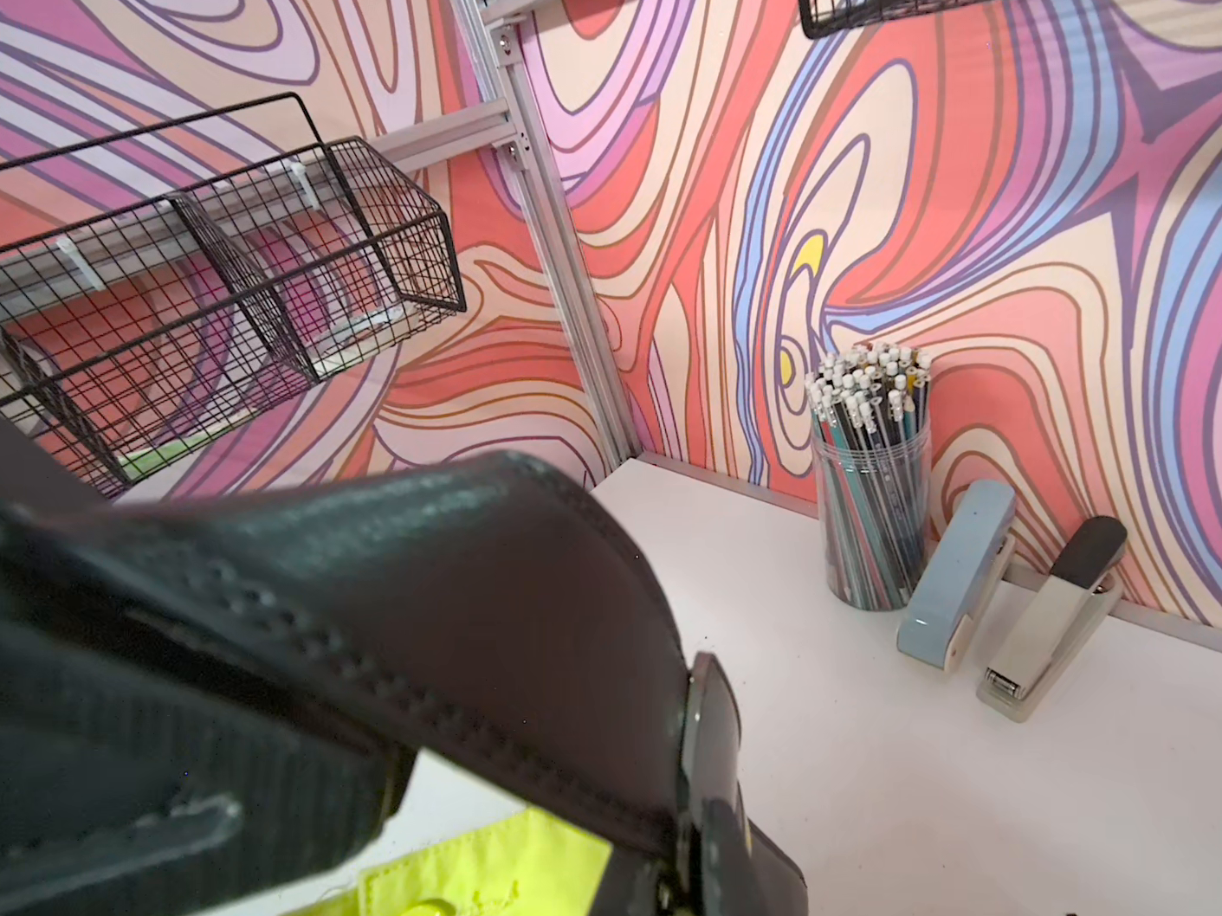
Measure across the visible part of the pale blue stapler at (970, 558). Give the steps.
Actual span ≈ 15.1 cm
Edges: (920, 659), (1007, 485)
Apparent span = √((1007 − 920)² + (659 − 485)²) = 195 px
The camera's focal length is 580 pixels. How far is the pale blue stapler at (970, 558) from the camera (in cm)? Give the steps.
Distance = focal length × actual span / apparent span = 580 × 15.1 / 195 = 44.9 cm
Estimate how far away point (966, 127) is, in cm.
37.4
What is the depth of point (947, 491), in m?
0.52
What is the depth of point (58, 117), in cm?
38.1
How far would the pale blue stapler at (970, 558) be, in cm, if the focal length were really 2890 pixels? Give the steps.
Distance = focal length × actual span / apparent span = 2890 × 15.1 / 195 = 223.8 cm
